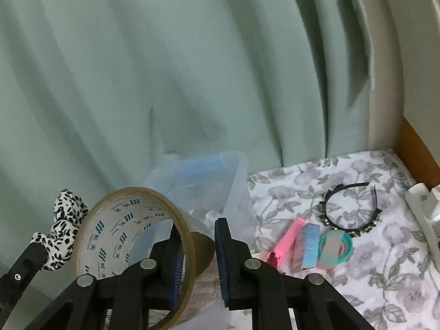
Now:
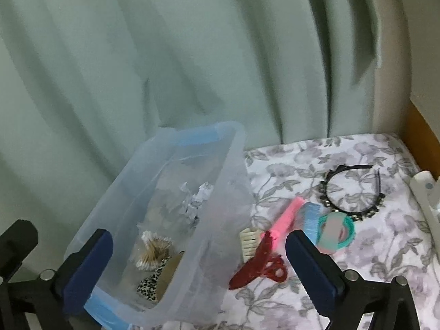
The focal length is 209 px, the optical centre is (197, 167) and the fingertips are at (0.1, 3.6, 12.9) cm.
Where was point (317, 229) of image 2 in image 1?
[318, 247]
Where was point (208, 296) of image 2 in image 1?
[217, 313]
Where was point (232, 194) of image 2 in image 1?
[238, 218]
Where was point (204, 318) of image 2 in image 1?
out of view
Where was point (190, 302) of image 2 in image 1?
[200, 320]
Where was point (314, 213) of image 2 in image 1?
[315, 233]
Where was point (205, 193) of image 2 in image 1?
[211, 220]
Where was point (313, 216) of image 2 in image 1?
[313, 236]
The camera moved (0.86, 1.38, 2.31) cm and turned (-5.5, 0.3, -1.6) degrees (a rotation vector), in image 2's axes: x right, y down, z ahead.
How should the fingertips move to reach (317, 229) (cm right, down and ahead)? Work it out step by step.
Same point in image 1: (318, 247)
Lens distortion: too large to triangulate
Estimated depth ≈ 25.7 cm
Right of the camera ≈ 17.5 cm
Down from the camera ≈ 8.9 cm
Offset = (right, down, depth) - fingertips = (17.5, 8.9, 25.7) - (0.1, 3.6, 12.9) = (17.4, 5.3, 12.8) cm
Between the fingers? no
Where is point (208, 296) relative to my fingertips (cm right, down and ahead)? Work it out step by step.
Same point in image 1: (217, 313)
Lens distortion: too large to triangulate
Estimated depth ≈ 23.8 cm
Right of the camera ≈ 1.5 cm
Down from the camera ≈ 16.9 cm
Offset = (right, down, depth) - fingertips = (1.5, 16.9, 23.8) - (0.1, 3.6, 12.9) = (1.4, 13.3, 10.9) cm
Between the fingers? no
